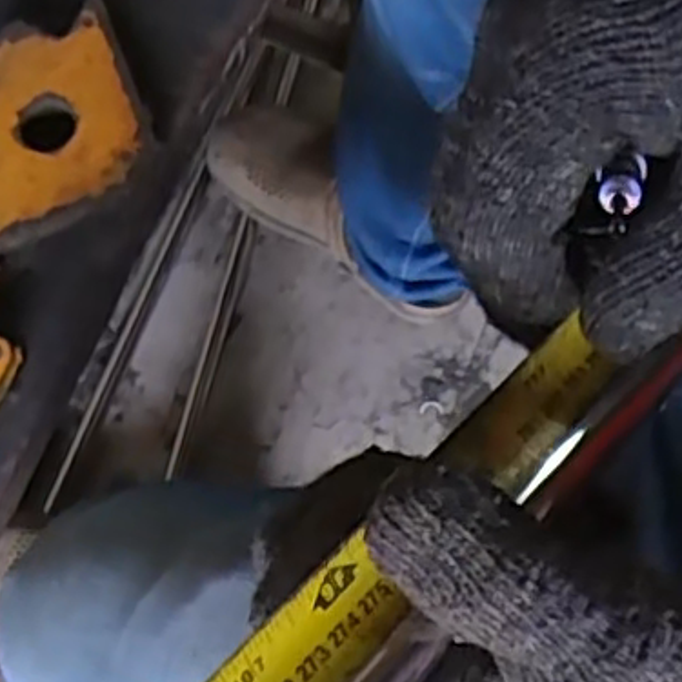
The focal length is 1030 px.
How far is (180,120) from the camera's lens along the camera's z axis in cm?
54.0

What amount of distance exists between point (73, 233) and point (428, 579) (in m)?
0.361

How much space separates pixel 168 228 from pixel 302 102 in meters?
0.167

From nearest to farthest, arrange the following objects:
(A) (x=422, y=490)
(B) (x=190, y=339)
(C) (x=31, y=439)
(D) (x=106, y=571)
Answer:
(A) (x=422, y=490), (D) (x=106, y=571), (C) (x=31, y=439), (B) (x=190, y=339)

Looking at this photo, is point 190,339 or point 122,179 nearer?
point 122,179

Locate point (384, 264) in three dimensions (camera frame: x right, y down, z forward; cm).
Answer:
(3.3, -5.8, 80.1)

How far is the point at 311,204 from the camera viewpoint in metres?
0.873

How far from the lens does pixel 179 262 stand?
941mm

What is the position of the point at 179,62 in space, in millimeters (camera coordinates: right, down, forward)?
(-86, -146, 551)

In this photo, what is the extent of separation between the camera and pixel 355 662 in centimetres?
21.5

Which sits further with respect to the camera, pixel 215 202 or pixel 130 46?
pixel 215 202

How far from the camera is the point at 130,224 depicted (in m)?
0.529

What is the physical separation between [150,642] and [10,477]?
0.612ft

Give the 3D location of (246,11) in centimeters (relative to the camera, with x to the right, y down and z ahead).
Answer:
(-5.2, -17.8, 57.2)

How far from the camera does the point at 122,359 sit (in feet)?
3.008

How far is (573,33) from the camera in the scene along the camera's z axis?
225 mm

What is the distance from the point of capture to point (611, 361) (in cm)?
26.4

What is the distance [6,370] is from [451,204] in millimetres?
317

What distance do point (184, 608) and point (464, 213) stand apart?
0.187 m

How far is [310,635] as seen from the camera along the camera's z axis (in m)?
0.215

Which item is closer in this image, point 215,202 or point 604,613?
point 604,613

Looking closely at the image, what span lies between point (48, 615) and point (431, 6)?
32.3cm

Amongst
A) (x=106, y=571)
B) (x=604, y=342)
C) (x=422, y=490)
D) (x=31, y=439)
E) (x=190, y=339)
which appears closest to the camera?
(x=422, y=490)
